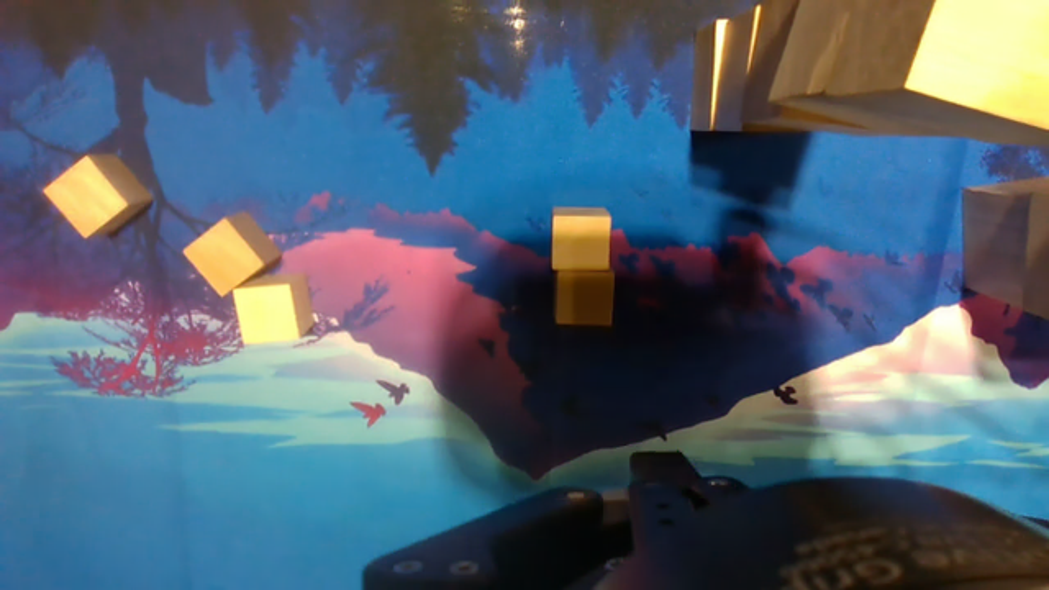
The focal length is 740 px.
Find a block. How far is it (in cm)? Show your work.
Pixel: (95, 194)
Edge pixels: (68, 218), (130, 170)
Size in pixels = √((130 − 68)² + (218 − 170)²) = 78 px
Real size ≈ 3.9 cm
Distance = focal length × real size / size in pixels = 740 × 3.9 / 78 = 37.0 cm
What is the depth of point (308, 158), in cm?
39.8
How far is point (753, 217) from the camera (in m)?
0.41
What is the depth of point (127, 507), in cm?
44.4
